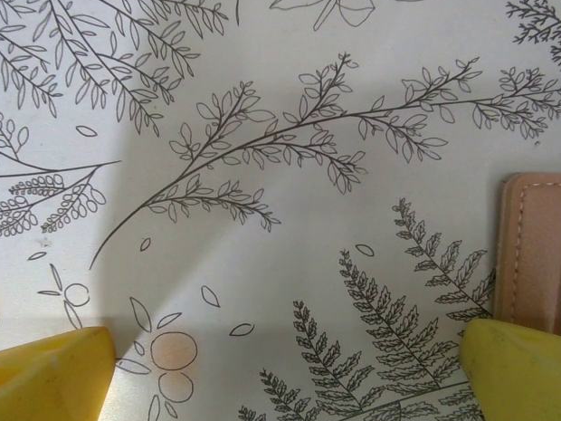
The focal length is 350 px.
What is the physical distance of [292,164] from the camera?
92 millimetres

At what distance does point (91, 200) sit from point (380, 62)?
8.4 cm

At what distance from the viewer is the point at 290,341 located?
0.309 ft

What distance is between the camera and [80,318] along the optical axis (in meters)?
0.096

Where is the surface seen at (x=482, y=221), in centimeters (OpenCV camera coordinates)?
(5.3, 0.3, 9.1)

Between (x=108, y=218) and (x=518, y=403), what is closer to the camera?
(x=518, y=403)

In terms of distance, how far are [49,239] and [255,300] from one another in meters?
0.058

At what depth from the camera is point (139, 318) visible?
95mm

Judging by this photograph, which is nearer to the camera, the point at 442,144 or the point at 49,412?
the point at 49,412

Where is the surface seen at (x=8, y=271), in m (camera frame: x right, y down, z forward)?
(-0.075, 0.017, 0.096)

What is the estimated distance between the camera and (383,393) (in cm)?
9.4

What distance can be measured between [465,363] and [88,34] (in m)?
0.133

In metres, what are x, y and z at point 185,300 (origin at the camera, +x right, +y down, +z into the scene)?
(-0.025, 0.024, 0.095)

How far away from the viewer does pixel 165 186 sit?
0.307 feet

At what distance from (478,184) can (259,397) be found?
8.1 centimetres

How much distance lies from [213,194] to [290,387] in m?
0.056

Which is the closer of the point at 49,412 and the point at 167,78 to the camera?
the point at 49,412

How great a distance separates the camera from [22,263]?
0.314 feet

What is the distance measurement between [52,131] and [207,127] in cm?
4.2

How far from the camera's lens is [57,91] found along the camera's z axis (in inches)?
3.67

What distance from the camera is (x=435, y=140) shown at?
91 millimetres
